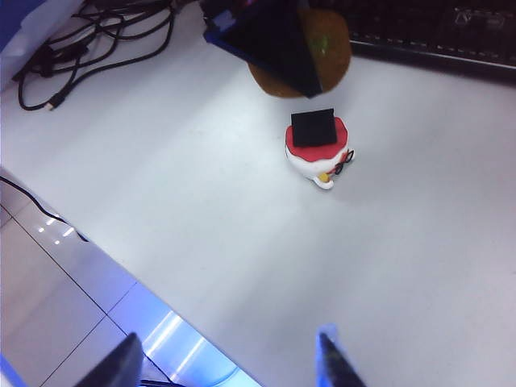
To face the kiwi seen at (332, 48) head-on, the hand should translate 0.050 metres to the right and 0.037 metres up.
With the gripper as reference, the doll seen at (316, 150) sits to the right.
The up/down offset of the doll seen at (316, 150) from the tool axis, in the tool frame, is 0.044 metres down.
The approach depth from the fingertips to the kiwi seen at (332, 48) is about 0.190 metres.
